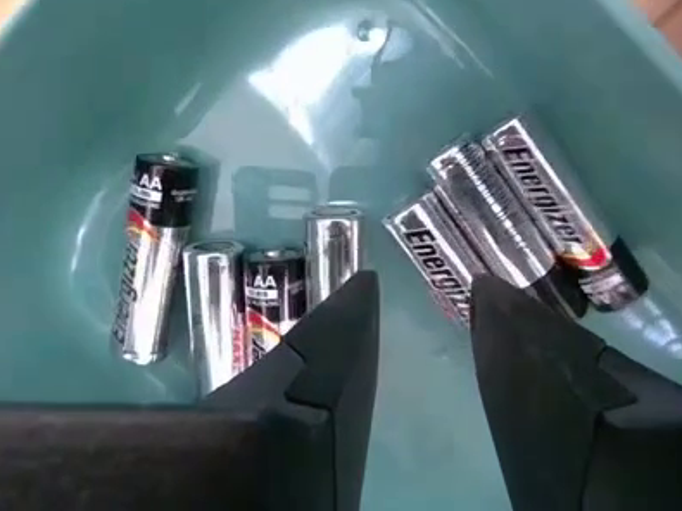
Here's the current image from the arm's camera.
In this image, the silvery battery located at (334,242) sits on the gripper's left.
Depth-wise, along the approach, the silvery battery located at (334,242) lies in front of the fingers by 1.8 cm.
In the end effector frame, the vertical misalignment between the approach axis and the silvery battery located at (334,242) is 0.5 cm up.
